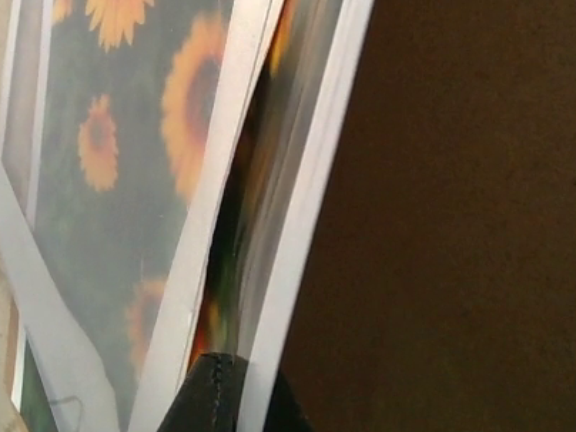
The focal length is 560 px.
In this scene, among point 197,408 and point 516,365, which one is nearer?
point 197,408

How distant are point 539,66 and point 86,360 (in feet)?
0.711

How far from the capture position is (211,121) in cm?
16.1

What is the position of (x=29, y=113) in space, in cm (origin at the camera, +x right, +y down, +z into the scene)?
(-15.4, -6.1, 31.6)

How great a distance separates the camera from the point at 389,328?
114 millimetres

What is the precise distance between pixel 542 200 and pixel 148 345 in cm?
14.2

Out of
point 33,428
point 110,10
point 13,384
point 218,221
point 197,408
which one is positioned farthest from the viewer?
point 13,384

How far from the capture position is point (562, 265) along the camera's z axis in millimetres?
89

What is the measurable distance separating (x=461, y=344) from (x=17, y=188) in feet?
1.019

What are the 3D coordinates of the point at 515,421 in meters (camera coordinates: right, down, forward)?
(0.036, 0.033, 0.095)

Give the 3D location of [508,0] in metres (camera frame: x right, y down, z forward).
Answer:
(0.037, -0.036, 0.095)

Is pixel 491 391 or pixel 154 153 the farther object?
pixel 154 153

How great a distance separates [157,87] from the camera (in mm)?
189

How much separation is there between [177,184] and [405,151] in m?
0.089

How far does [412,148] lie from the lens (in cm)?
11.0

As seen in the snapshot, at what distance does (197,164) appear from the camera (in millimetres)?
168

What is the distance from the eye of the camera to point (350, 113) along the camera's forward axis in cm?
12.2

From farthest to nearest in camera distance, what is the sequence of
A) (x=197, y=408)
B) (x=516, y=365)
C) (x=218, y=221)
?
1. (x=218, y=221)
2. (x=516, y=365)
3. (x=197, y=408)

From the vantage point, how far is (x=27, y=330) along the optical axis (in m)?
0.308

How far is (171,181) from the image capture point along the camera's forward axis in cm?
18.1

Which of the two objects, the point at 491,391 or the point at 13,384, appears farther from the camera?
the point at 13,384

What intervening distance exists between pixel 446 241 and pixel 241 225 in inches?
2.44
